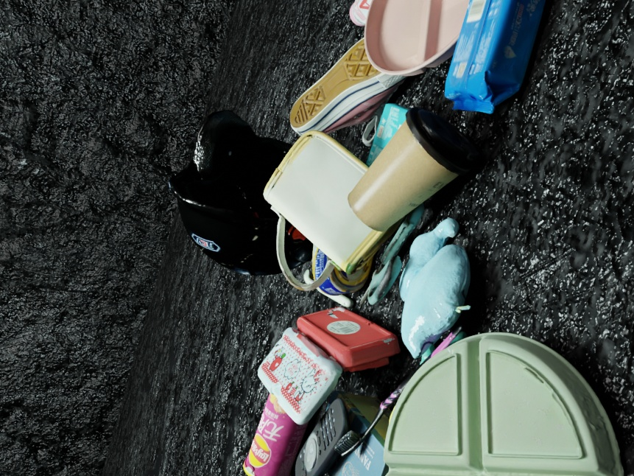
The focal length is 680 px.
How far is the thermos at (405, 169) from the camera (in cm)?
74.9
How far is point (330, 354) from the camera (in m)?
0.803
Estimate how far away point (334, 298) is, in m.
1.010
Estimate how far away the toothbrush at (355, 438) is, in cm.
67.1
